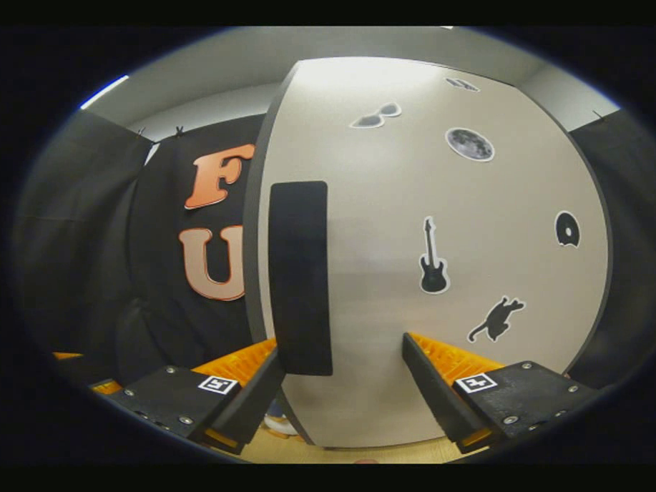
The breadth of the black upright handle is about 1.3 inches.
